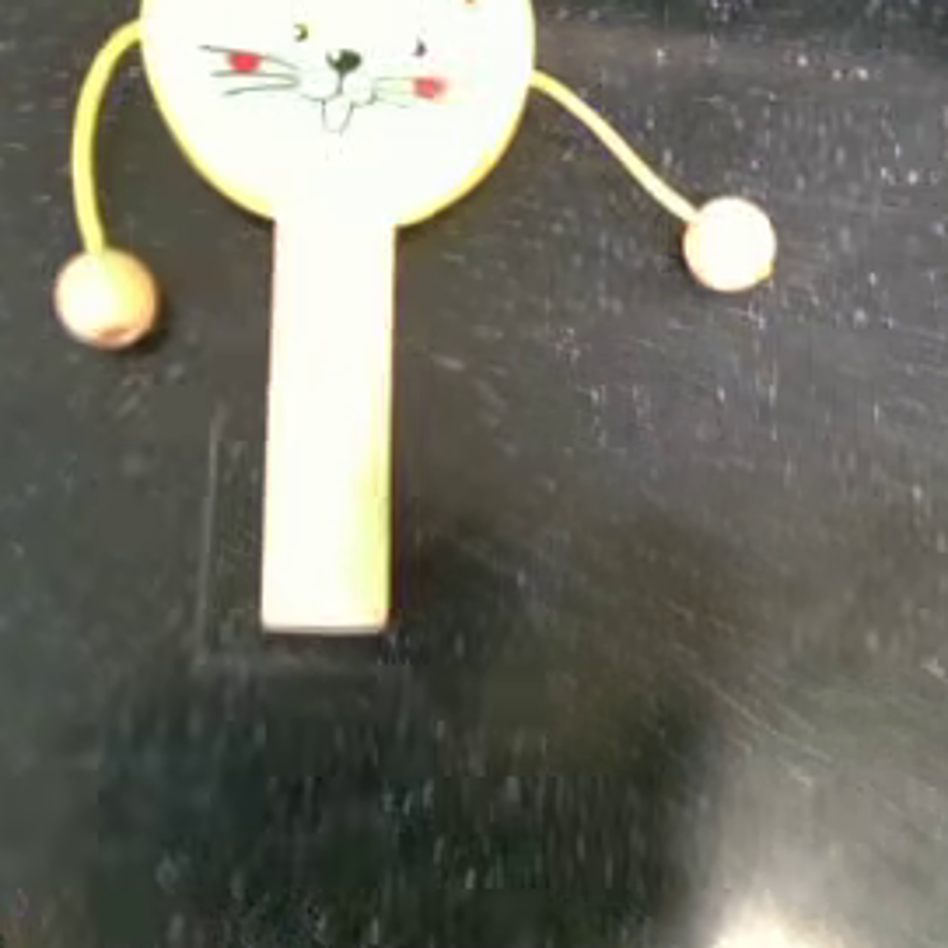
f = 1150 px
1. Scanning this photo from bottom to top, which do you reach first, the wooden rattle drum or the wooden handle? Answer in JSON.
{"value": "the wooden handle"}
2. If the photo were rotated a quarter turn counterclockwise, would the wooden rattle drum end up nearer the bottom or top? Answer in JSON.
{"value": "bottom"}
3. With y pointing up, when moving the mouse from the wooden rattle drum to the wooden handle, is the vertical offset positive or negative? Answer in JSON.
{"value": "negative"}
